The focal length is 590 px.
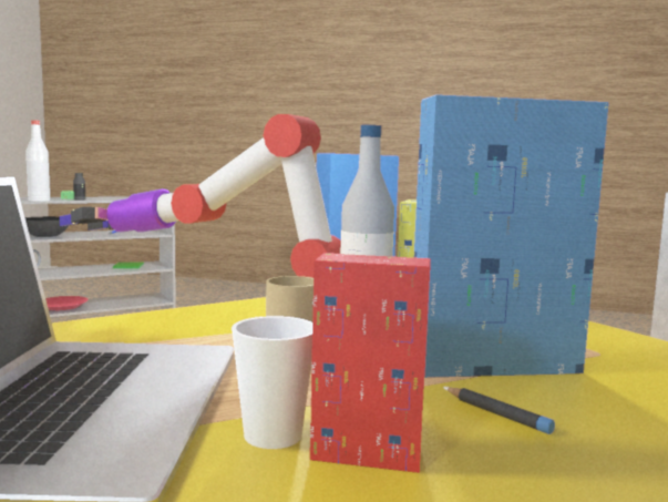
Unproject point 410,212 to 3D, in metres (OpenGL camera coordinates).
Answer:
(0.108, 0.055, -0.832)

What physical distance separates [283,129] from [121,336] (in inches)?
14.91

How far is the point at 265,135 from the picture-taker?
891 millimetres

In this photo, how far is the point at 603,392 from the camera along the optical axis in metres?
0.663

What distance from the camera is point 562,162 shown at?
0.675 metres

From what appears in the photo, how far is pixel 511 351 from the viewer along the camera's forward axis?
0.702 m

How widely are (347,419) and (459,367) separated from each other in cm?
25.4

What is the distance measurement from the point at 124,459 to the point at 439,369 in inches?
14.57

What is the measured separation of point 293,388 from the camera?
50.3 cm

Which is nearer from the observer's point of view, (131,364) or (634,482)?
(634,482)

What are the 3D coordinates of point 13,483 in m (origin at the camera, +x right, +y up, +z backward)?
(-0.232, -0.168, -0.424)

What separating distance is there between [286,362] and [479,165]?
325mm

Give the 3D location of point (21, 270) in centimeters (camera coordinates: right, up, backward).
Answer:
(-37.3, -2.4, -69.8)

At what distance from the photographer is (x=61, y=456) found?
0.465m

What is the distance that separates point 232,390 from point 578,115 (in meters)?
0.496

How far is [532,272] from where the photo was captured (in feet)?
2.266

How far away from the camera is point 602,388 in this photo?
0.676 metres

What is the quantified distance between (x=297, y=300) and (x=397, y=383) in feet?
0.844

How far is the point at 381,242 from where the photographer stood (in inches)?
32.58

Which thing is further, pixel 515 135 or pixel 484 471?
pixel 515 135

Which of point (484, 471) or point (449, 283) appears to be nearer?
point (484, 471)
